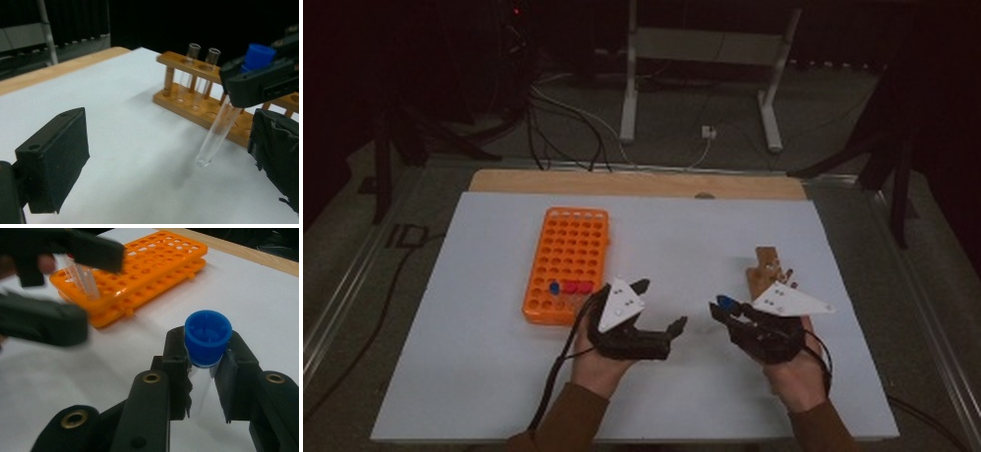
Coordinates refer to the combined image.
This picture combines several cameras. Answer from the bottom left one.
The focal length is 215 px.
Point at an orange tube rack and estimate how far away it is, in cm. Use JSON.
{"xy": [153, 262], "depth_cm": 34.3}
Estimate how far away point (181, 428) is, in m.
0.21
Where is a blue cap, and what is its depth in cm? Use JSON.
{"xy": [207, 333], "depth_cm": 8.8}
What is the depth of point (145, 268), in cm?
33.0
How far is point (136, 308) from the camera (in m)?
0.34
